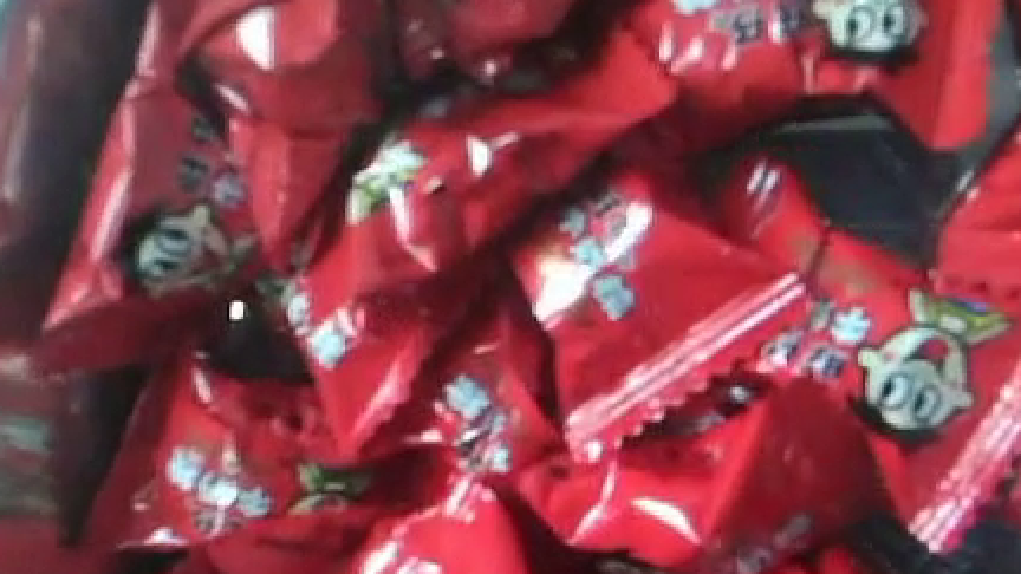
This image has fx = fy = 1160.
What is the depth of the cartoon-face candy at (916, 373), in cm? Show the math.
Physical size ≈ 1.5 cm
Edges: (890, 430), (952, 297)
Size in the image = √((952 − 890)² + (430 − 297)²) = 147 px
Distance from the camera = focal length × physical size / size in the image = 1160 × 1.5 / 147 = 11.8 cm
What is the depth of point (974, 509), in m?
0.12
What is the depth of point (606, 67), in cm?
12.1
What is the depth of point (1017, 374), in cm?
11.6
